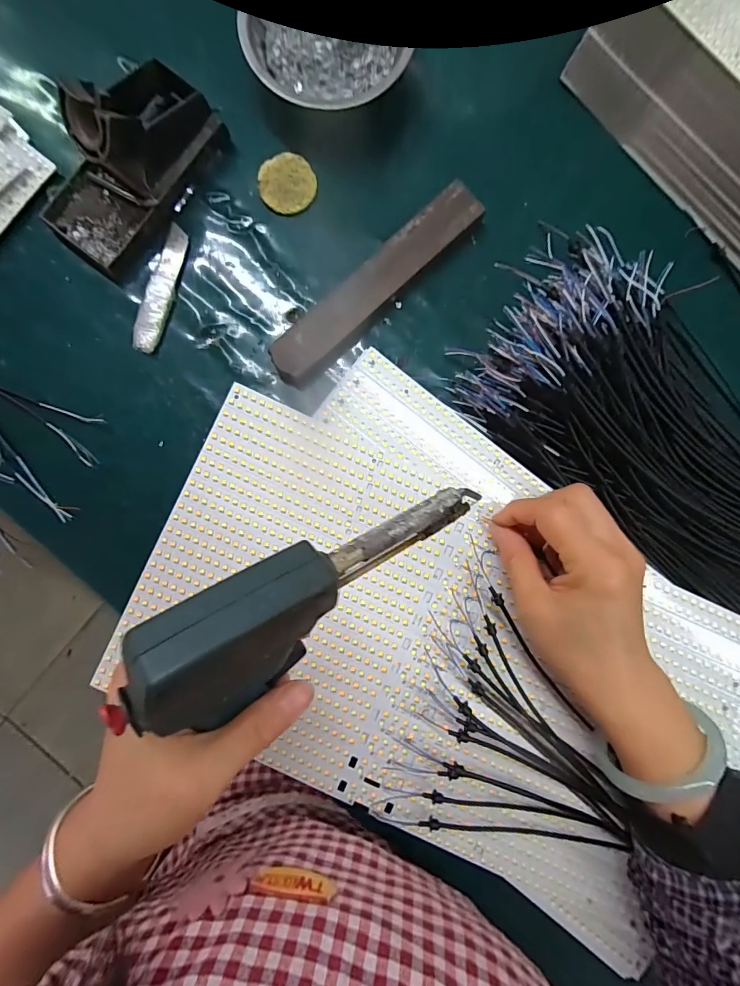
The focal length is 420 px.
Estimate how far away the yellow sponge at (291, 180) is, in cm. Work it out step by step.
Endpoints: (287, 151), (287, 216)
True size ≈ 5.2 cm
Apparent size = 216 - 151 = 65 px
Depth = focal length * true size / apparent size = 420 * 5.2 / 65 = 33.6 cm
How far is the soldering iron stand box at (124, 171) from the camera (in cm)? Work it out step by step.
Endpoints: (175, 72), (58, 237)
True size ≈ 14.8 cm
Apparent size = sqrt((175 - 58)^2 + (237 - 72)^2) = 202 px
Depth = focal length * true size / apparent size = 420 * 14.8 / 202 = 30.8 cm
